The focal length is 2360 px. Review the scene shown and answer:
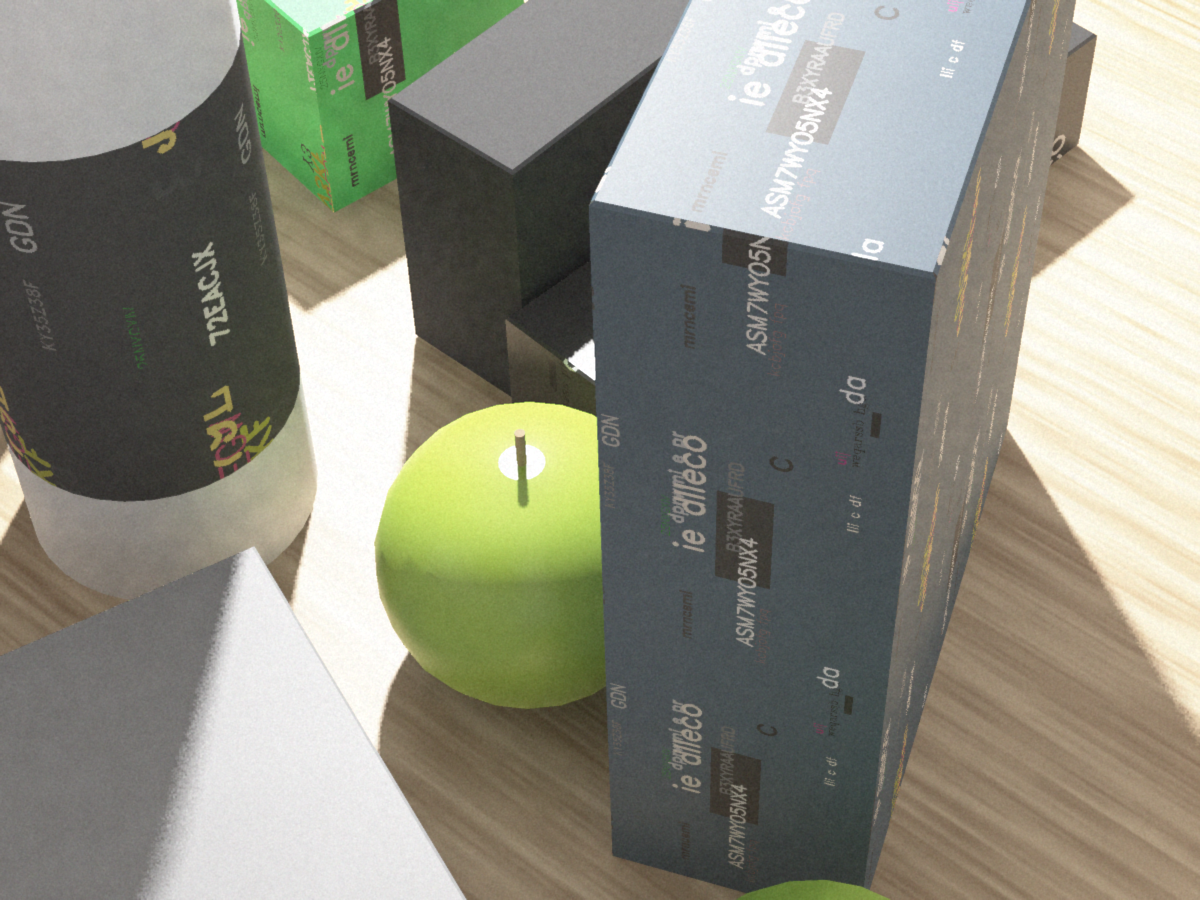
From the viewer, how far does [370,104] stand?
0.677 metres

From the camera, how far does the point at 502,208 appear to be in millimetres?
590

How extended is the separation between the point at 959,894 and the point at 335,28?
28.9 centimetres

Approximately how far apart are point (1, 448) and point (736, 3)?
0.961 feet

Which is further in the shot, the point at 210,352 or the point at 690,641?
the point at 210,352

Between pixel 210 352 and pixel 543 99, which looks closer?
pixel 210 352

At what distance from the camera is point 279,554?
2.004 ft

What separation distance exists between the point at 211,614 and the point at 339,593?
0.248 feet

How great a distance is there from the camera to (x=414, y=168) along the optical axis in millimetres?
607

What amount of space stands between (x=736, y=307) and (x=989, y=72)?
63 mm

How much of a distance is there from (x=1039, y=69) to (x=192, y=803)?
0.761 feet

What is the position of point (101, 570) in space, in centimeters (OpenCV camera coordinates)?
(-12.6, 3.0, 59.6)

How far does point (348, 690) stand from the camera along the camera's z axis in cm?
58.2

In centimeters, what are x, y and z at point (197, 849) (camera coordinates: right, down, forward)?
(-8.4, 8.3, 48.9)

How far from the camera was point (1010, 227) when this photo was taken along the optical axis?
0.495m

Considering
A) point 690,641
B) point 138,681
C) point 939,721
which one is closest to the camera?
point 690,641

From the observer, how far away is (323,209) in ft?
2.285

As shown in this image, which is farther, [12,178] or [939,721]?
[939,721]

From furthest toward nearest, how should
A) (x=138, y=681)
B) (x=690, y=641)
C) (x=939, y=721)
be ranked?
(x=939, y=721), (x=138, y=681), (x=690, y=641)

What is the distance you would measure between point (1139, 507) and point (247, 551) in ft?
0.767

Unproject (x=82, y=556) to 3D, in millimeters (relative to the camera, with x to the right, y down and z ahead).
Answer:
(-131, 27, 595)

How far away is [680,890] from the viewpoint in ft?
1.782

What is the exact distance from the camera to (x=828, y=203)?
0.391 m
